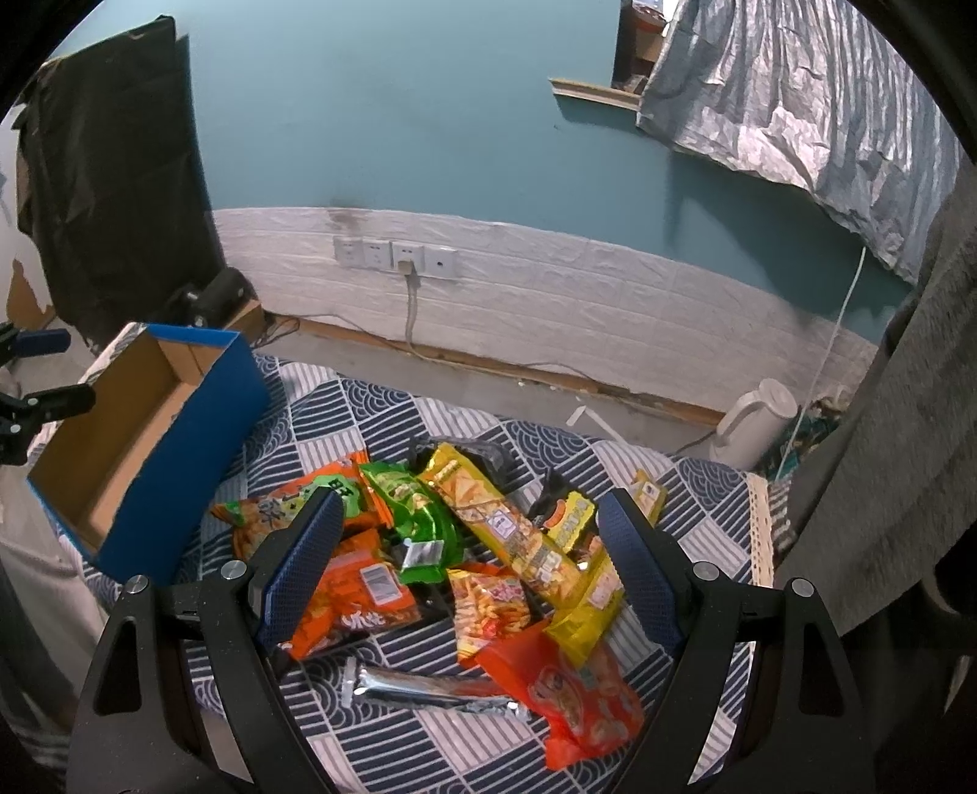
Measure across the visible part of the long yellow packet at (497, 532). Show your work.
Actual size: about 4.0 cm
Edge pixels: (486, 545), (519, 511)
Size in pixels = sqrt((519 - 486)^2 + (545 - 511)^2) = 47 px
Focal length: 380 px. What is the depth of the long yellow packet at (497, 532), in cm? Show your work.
Depth = focal length * actual size / size in pixels = 380 * 4.0 / 47 = 32.3 cm
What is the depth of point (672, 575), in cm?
7.1
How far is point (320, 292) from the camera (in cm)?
102.8
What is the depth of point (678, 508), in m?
0.370
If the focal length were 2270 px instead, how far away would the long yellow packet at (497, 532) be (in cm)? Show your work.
Depth = focal length * actual size / size in pixels = 2270 * 4.0 / 47 = 193.2 cm
